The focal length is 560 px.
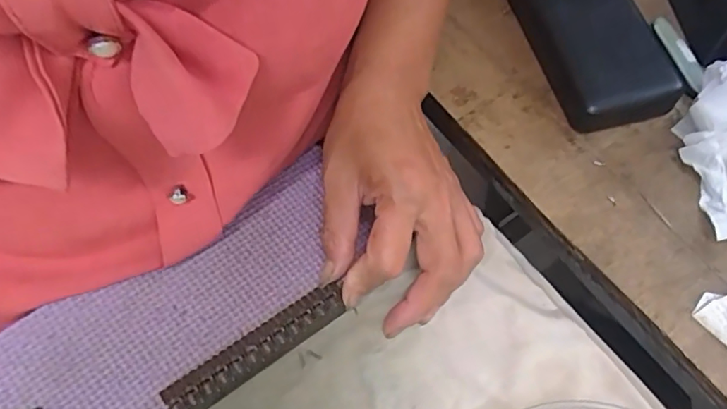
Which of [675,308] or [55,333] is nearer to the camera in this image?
[675,308]

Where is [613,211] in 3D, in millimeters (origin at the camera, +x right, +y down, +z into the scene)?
(147, 4, 307)

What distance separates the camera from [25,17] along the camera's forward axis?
0.200 metres

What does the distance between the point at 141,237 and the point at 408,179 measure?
145mm

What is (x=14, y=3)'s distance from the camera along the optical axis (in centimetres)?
19.7

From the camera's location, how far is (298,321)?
0.297m

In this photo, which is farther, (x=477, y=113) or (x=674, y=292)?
(x=477, y=113)

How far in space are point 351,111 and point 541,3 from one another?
0.163 m

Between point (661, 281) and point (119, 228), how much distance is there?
0.960 feet

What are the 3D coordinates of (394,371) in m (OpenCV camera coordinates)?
(0.018, 0.090, 0.293)

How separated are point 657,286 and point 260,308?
220 mm

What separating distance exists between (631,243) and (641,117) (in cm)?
9.9

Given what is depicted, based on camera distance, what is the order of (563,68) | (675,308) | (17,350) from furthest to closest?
1. (563,68)
2. (17,350)
3. (675,308)

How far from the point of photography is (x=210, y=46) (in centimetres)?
23.2

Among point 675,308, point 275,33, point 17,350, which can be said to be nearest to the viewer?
point 275,33

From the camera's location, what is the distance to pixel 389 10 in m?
0.320

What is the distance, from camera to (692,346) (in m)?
0.266

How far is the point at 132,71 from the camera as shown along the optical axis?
0.233 m

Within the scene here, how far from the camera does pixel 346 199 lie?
299 millimetres

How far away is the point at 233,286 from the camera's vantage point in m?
0.323

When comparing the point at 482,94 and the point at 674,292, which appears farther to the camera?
the point at 482,94

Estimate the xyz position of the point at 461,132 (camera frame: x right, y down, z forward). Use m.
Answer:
(0.063, -0.044, 0.342)

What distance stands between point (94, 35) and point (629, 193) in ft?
0.894
